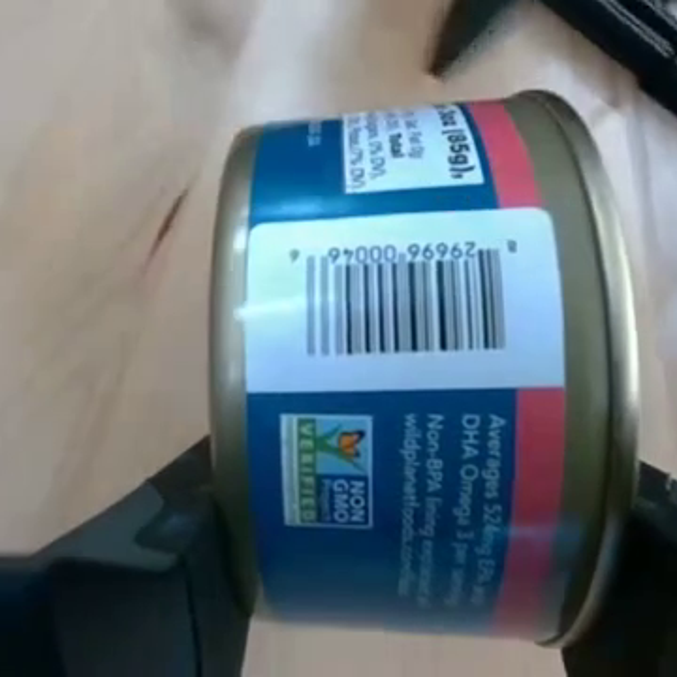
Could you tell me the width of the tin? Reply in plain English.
The physical width of the tin comes out to 4.7 cm.

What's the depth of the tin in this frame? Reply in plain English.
The depth of the tin is 6.7 cm.

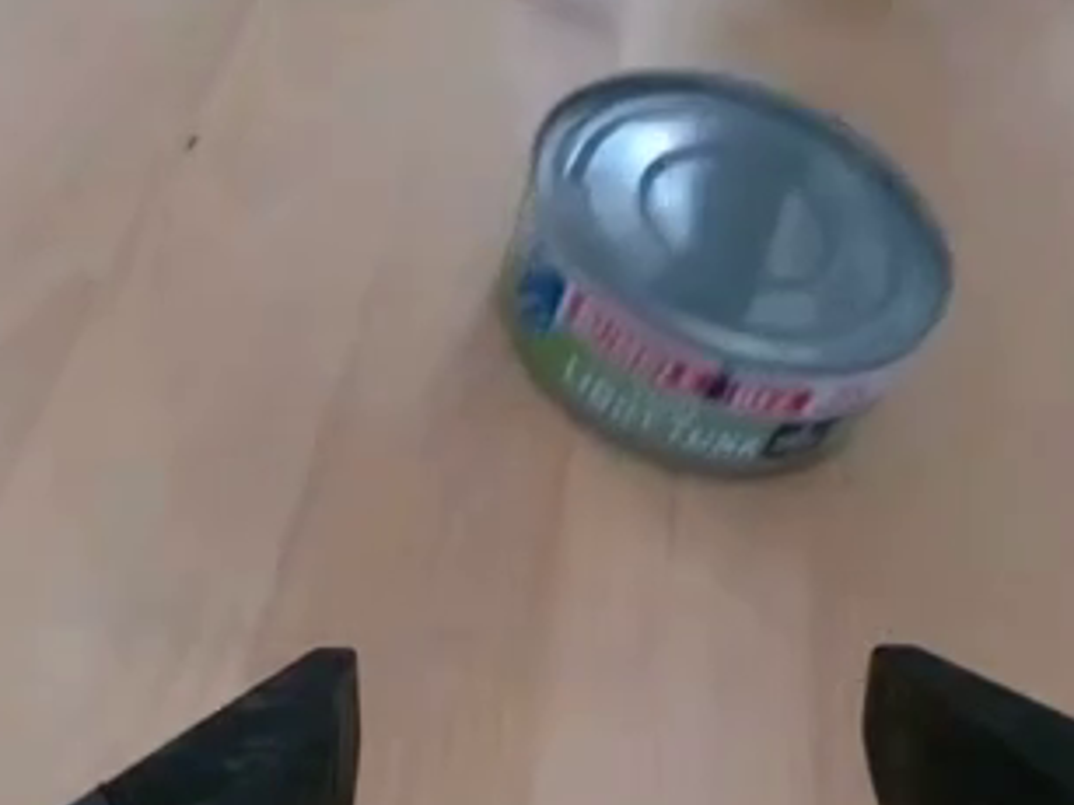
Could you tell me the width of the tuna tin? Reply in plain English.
The physical width of the tuna tin comes out to 7.6 cm.

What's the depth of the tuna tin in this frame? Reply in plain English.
The depth of the tuna tin is 21.3 cm.

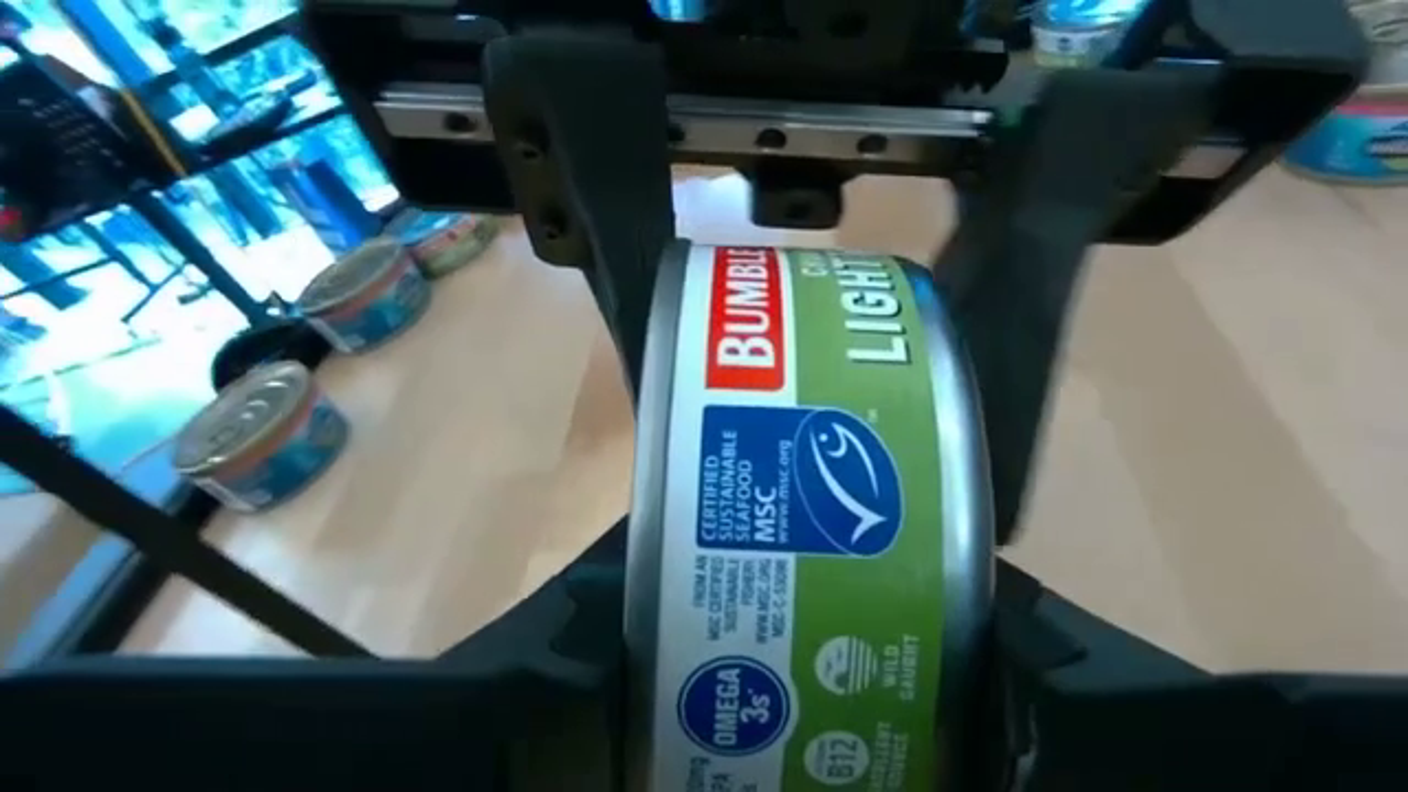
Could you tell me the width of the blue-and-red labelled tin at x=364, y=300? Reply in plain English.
The physical width of the blue-and-red labelled tin at x=364, y=300 comes out to 7.9 cm.

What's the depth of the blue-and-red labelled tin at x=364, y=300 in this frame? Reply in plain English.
The depth of the blue-and-red labelled tin at x=364, y=300 is 47.7 cm.

